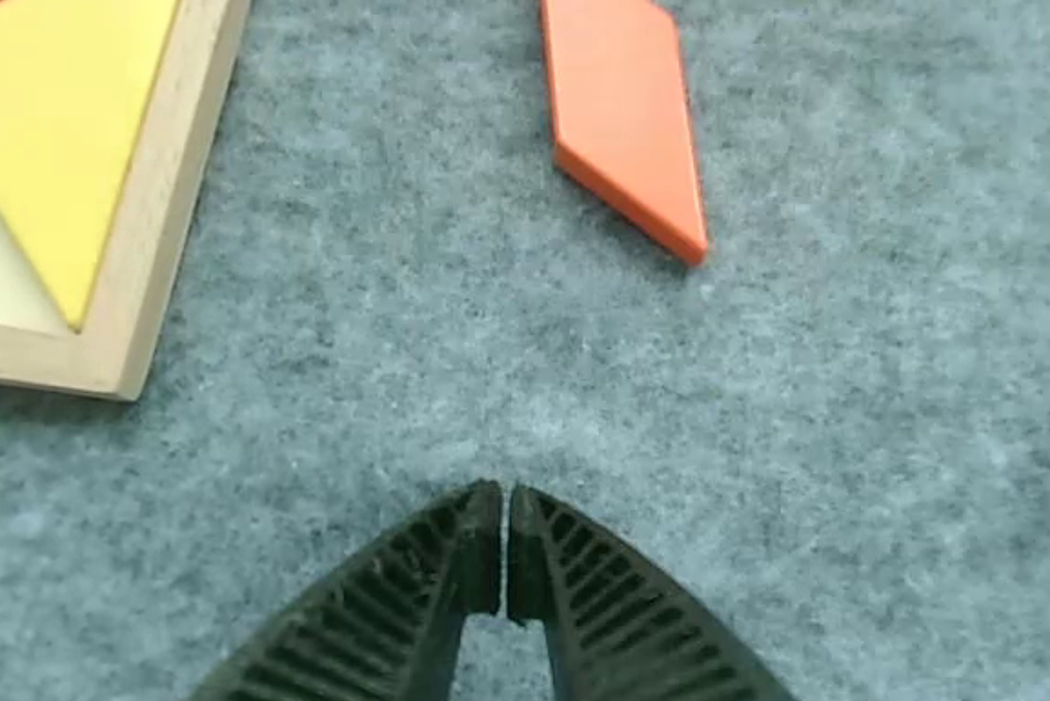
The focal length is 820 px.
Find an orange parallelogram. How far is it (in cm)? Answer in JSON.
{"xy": [621, 90], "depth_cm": 15.5}
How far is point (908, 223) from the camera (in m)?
0.156
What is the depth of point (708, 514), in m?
0.142
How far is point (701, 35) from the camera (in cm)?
16.8
